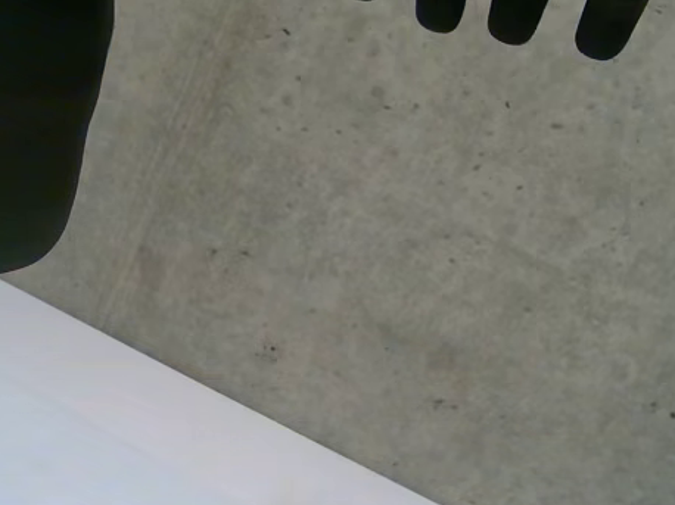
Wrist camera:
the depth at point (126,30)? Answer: 0.685 m
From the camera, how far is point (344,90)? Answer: 0.652 m
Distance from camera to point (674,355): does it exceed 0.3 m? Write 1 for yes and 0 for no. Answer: 1
